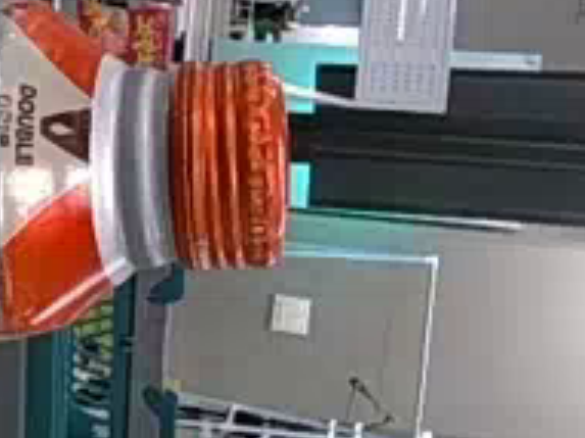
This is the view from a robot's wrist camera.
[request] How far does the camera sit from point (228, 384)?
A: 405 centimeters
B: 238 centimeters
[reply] B
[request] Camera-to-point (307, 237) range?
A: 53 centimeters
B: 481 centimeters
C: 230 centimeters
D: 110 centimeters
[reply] C
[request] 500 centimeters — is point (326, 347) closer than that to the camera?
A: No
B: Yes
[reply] B
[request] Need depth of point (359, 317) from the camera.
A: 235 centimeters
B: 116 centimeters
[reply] A
